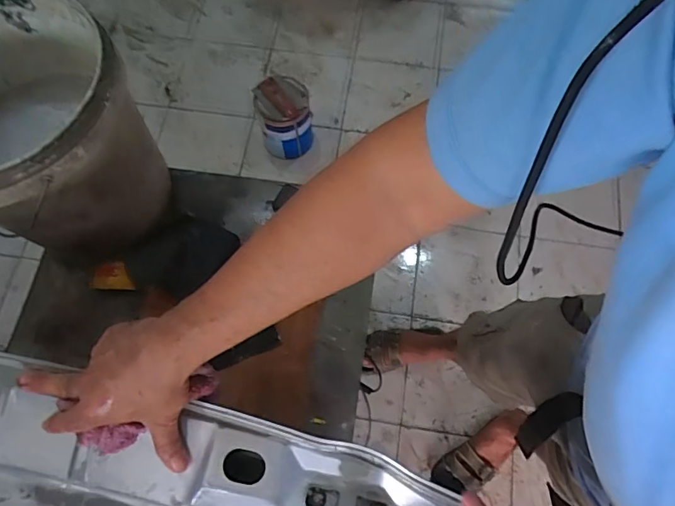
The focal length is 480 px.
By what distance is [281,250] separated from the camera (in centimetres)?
33.9

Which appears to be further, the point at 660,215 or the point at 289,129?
the point at 289,129

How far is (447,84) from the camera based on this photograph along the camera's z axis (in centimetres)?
27.9

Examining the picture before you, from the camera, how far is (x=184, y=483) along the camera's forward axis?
454 mm

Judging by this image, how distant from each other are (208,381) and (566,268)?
1190mm

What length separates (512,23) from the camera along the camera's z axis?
0.252 meters

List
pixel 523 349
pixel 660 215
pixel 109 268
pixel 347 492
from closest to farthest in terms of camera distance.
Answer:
pixel 660 215 < pixel 347 492 < pixel 523 349 < pixel 109 268

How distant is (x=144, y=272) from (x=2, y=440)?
372mm

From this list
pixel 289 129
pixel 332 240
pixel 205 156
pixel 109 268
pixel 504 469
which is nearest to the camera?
pixel 332 240

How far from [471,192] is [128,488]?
41.8 centimetres

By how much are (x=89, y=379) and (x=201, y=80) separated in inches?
53.81

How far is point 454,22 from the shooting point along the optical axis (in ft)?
5.968

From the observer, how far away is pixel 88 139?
1.855 feet

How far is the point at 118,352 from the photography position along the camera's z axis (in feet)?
1.326

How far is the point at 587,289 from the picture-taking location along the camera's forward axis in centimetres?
137.9

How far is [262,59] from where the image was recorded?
1.646 m

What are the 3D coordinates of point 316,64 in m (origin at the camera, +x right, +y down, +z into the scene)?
(-0.072, -0.643, 1.645)

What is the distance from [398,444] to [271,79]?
1.052m

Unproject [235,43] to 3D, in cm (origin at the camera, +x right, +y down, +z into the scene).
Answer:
(-34.9, -71.7, 164.8)

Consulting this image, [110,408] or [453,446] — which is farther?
[453,446]

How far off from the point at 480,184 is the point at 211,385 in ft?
1.046

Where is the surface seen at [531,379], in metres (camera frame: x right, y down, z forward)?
(0.253, 0.166, 0.630)

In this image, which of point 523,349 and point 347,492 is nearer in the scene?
point 347,492
